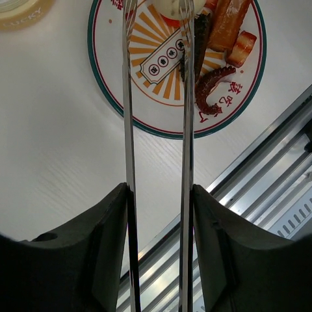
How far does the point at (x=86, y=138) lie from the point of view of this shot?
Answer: Depth: 11.3 inches.
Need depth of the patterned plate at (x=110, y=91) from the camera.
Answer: Somewhere near 10.5 inches.
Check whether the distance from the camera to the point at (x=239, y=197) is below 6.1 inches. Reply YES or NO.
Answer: NO
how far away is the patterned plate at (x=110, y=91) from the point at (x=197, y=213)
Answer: Straight line: 7.2 inches.
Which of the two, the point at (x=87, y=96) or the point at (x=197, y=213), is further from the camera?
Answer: The point at (x=87, y=96) is the farther one.
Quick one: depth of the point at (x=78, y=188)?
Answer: 11.5 inches, roughly.
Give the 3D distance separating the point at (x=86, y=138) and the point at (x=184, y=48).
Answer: Straight line: 5.9 inches.
